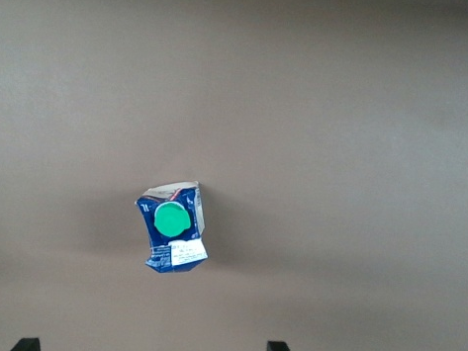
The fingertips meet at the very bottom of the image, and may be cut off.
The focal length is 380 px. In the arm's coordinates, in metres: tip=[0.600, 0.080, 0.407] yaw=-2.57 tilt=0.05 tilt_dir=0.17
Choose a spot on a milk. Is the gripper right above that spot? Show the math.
Milk: pixel (172, 229)
Spot straight below the gripper: (179, 249)
Gap right in the picture: about -0.005 m
Gap up in the picture: about 0.021 m
Picture right, in the arm's axes = (cos(yaw), sin(yaw)) = (cos(-2.57), sin(-2.57)) = (-0.841, -0.541)
Picture up, in the arm's axes = (-sin(yaw), cos(yaw)) = (0.541, -0.841)
Move = gap right * picture right + gap up * picture up = -0.005 * (-0.841, -0.541) + 0.021 * (0.541, -0.841) = (0.016, -0.015) m
New position = tip + move = (0.600, 0.080) + (0.016, -0.015) = (0.616, 0.065) m
Length of the move = sqrt(0.016^2 + (-0.015)^2) = 0.022 m
Lined up (within 0.02 m)? 0.022 >= 0.02, so no
